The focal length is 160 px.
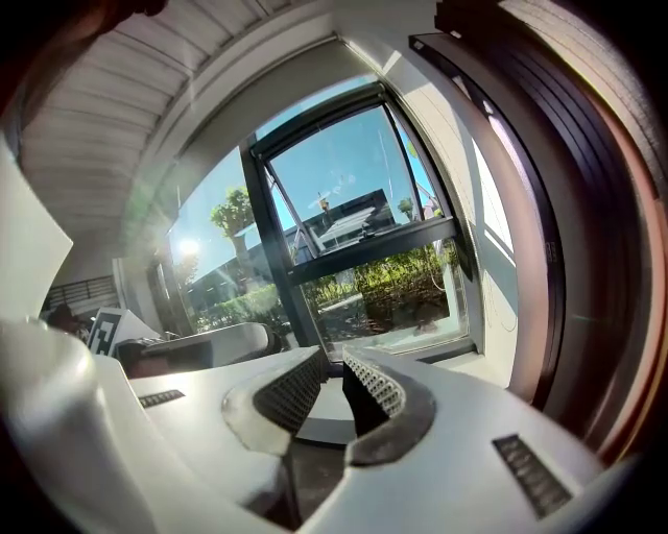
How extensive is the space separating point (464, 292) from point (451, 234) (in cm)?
32.9

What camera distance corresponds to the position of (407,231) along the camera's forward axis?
0.653 metres

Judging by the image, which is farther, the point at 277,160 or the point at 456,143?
the point at 277,160

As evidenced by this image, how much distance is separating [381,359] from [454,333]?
1097 millimetres

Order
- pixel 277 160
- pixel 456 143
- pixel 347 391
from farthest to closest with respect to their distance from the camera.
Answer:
1. pixel 277 160
2. pixel 456 143
3. pixel 347 391

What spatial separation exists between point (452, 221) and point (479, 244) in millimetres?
159

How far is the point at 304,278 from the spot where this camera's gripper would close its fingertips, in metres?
0.737

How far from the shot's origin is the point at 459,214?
1.777 feet

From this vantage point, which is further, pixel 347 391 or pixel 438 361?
pixel 438 361

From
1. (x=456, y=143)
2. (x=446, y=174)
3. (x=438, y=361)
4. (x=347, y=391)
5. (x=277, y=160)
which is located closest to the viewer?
(x=347, y=391)

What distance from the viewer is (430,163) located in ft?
1.852

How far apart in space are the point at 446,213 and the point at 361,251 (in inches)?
16.57

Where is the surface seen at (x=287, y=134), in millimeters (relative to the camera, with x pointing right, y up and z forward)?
(-270, 790, 740)

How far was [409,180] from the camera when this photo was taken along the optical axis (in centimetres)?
80.0

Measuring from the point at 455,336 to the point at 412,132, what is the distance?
1136 millimetres

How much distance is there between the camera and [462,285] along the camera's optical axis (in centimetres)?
68.4

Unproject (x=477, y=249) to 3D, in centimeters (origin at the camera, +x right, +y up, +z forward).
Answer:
(59.0, 7.7, 51.3)

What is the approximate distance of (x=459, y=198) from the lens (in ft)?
1.706

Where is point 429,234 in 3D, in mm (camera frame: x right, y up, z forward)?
(425, 152, 629)

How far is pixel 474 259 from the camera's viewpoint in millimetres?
545

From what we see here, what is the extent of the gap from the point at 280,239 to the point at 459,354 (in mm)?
1183

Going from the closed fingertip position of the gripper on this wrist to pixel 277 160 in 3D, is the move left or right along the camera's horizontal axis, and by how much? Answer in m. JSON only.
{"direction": "left", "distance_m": 0.377}

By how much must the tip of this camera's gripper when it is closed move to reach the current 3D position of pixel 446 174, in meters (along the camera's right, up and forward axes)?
(0.489, 0.455, 0.426)

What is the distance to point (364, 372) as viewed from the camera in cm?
7.5

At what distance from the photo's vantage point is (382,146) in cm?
77.7

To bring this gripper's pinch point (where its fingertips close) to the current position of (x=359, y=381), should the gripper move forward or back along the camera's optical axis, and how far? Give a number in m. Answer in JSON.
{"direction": "back", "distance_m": 0.028}
